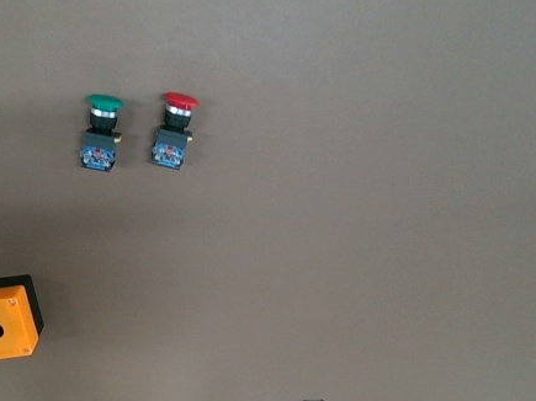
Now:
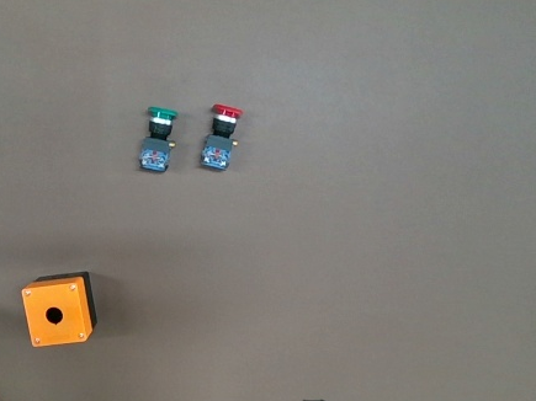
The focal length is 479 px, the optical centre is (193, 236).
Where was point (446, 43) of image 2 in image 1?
[431, 23]
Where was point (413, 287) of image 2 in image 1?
[374, 283]
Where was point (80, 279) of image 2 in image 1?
[21, 289]
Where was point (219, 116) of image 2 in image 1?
[171, 108]
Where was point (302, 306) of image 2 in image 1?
[261, 305]
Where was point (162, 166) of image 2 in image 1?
[106, 165]
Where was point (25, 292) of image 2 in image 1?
out of view
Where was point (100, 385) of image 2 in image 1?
[51, 385]
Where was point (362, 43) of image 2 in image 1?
[337, 21]
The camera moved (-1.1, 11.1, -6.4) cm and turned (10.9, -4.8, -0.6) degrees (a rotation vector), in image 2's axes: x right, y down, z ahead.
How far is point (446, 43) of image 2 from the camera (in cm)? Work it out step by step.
Same point in image 1: (431, 23)
Lens distortion: small
Without the rotation = (431, 23) rotated by (-10.9, 4.8, 0.6) degrees = (468, 120)
Parallax in y = 120 - 43 = 77 px
Pixels from centre = 120 - 236 = -116 px
Depth = (focal length * move down - pixels from centre * move ahead) / parallax = (479 * 11.1 - (-116) * (-6.4)) / 77 = (5316.9 - 742.4) / 77 = 4574.5 / 77 = 59.4 cm
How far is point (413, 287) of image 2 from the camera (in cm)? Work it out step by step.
Same point in image 1: (374, 283)
Lens distortion: small
Without the rotation = (374, 283) rotated by (-10.9, 4.8, 0.6) degrees = (429, 384)
Parallax in y = 384 - 287 = 97 px
Pixels from centre = 384 - 236 = 148 px
Depth = (focal length * move down - pixels from centre * move ahead) / parallax = (479 * 11.1 - 148 * (-6.4)) / 97 = (5316.9 - (-947.2)) / 97 = 6264.1 / 97 = 64.6 cm
